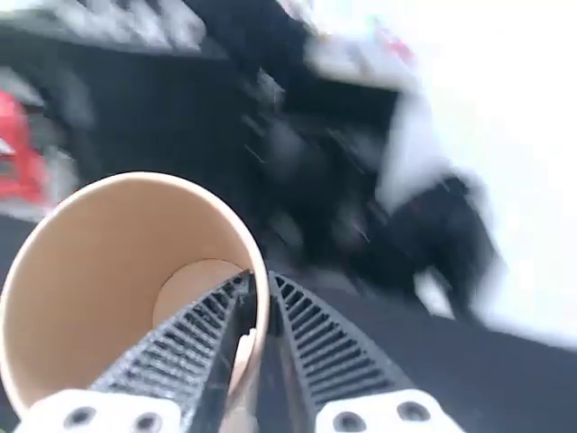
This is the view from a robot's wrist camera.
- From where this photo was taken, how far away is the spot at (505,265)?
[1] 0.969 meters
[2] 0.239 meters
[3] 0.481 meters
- [1]
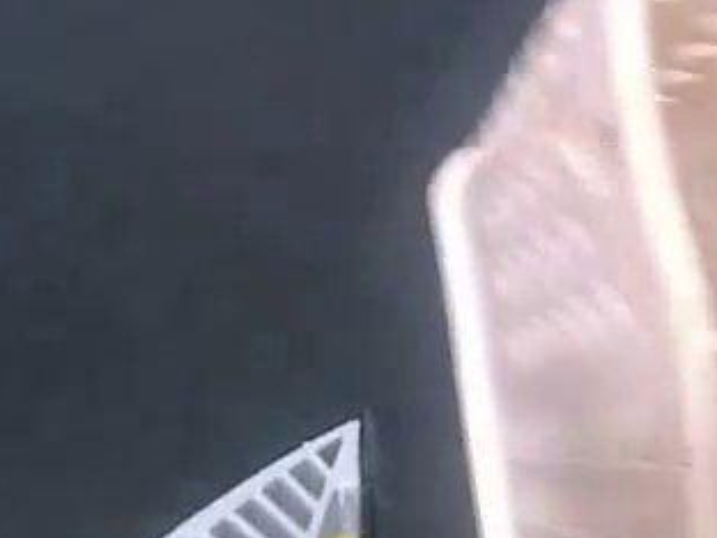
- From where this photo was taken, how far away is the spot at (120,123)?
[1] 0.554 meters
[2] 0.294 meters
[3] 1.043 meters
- [2]
